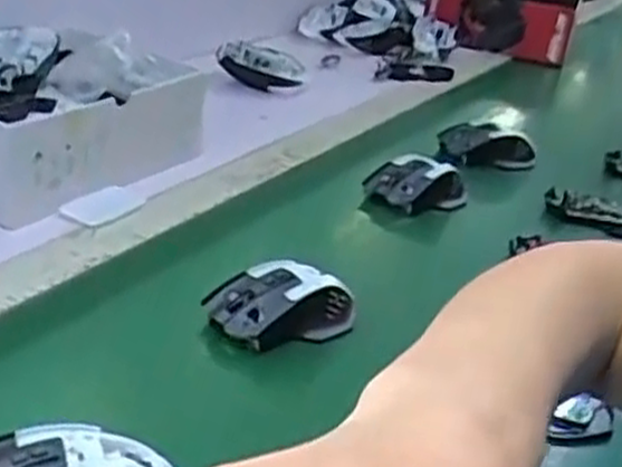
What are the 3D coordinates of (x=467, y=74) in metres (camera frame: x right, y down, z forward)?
(0.221, -0.225, 1.245)

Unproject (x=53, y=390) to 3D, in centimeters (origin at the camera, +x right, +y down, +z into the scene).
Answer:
(-18.6, 11.3, 64.1)

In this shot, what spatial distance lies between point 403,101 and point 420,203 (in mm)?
302

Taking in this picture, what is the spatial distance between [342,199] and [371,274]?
3.02 inches

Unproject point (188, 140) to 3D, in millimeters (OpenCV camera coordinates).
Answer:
(-121, -92, 872)

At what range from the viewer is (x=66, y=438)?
1.455ft

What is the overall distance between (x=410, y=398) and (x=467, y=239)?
0.632 meters

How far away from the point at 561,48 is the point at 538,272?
1.033 m

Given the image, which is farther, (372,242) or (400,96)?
(400,96)

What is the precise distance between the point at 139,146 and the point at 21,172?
0.146 metres

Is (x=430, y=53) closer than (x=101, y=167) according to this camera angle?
No

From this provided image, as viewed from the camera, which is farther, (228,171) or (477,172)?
(477,172)

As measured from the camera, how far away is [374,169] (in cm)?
84.2

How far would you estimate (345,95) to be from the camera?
43.52 inches

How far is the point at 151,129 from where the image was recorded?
2.760 ft

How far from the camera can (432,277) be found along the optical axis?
0.864 m

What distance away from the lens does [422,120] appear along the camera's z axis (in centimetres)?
103.2

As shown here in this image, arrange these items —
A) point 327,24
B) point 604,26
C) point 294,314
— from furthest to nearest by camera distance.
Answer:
1. point 604,26
2. point 327,24
3. point 294,314

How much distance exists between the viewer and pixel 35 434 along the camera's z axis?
1.454 ft

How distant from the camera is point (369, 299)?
859 millimetres

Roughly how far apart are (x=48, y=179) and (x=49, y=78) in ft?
0.531

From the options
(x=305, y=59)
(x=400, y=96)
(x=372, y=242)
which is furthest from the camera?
(x=305, y=59)

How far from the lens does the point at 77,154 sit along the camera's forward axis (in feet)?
2.513
